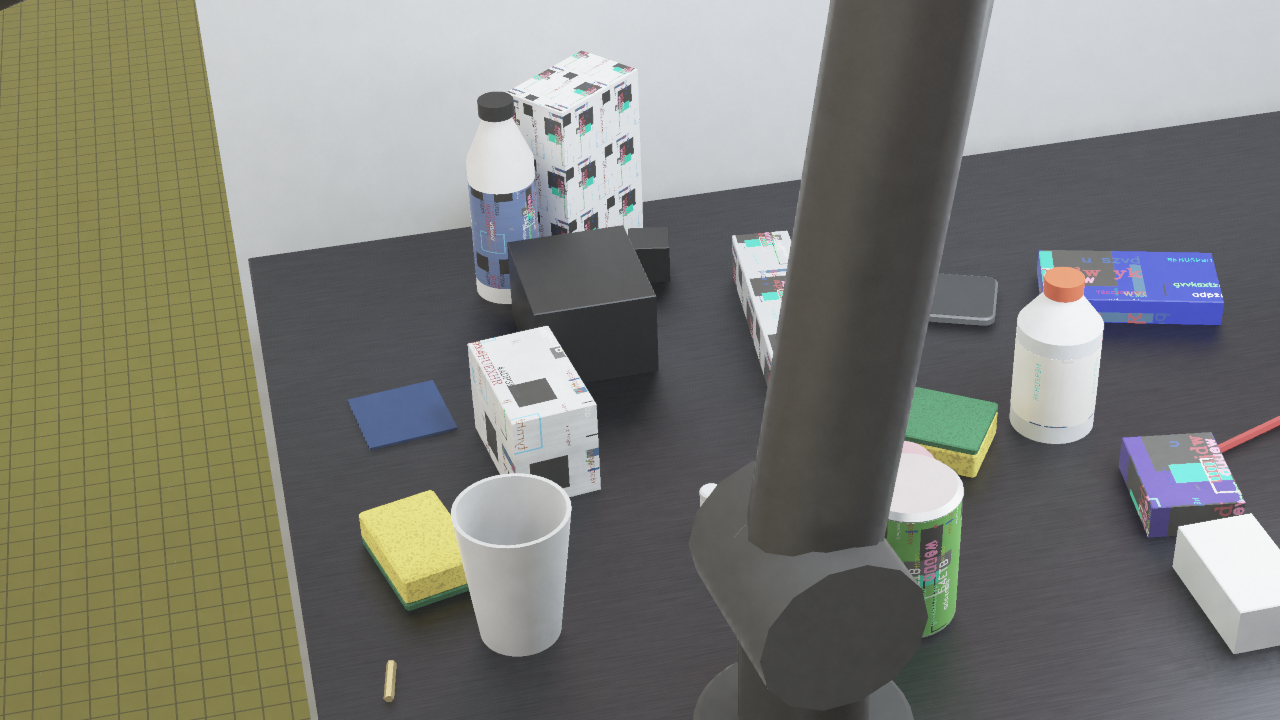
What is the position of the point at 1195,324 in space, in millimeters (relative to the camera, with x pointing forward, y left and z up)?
(1765, -460, 29)

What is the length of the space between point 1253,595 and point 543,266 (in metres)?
0.624

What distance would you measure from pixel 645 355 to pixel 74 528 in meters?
1.631

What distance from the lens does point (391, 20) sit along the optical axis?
1879 mm

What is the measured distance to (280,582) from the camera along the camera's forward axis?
2988mm

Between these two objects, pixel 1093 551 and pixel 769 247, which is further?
pixel 769 247

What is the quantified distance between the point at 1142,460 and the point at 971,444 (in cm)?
12.5

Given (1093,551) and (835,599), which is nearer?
(835,599)

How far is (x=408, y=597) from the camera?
4.887ft

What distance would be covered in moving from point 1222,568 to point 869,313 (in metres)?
0.446

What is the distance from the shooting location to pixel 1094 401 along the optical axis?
1635 mm

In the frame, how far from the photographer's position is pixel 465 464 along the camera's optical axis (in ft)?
5.374

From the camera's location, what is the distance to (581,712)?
1.408 m

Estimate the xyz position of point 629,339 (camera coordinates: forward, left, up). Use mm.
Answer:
(1710, 8, 16)

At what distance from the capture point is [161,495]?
316.3 cm

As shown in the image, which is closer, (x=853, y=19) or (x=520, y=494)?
(x=853, y=19)

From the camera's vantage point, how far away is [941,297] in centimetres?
179.8
